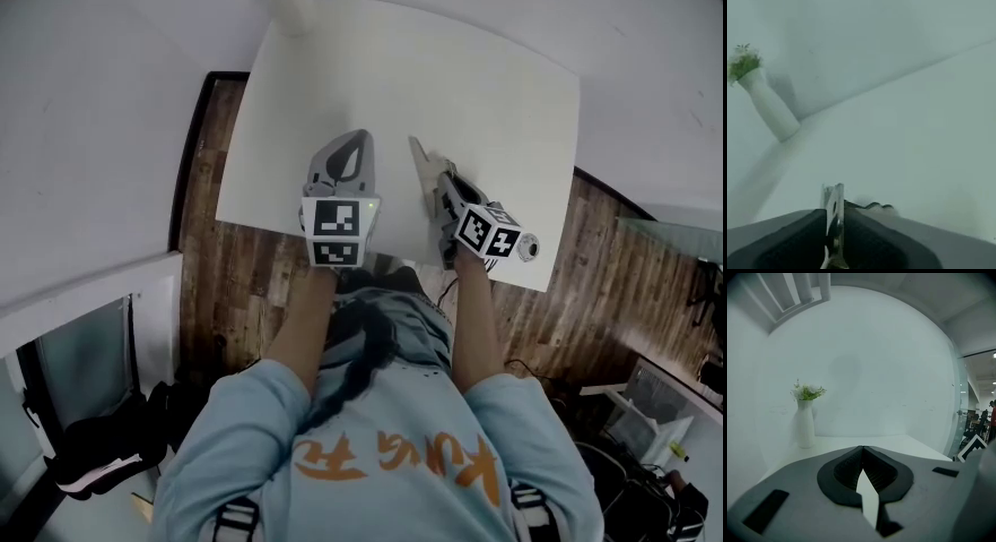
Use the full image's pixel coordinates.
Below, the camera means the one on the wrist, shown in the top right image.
From the camera's viewpoint, is point <734, 161> closer in than the metal clip at <830, 229>? (Y/N)
N

Less than 20 centimetres between the lens and point <923, 64>? (Y/N)
N

Which lies at a shorter distance from the camera: point <755, 21> or point <918, 87>?
point <918, 87>

The metal clip at <830, 229> from point <880, 56>, distance? In centimetres, please. Number only.
43.1

Is it point <930, 80> or point <753, 68> that's closer to the camera?
point <930, 80>

What's the camera depth reading for point <880, 56>? In centimetres, please. Number only.
43.0

If I drew a straight line from point <930, 80> to point <923, 64>, how long would it be? In centimetres, please. Number only.
9.5

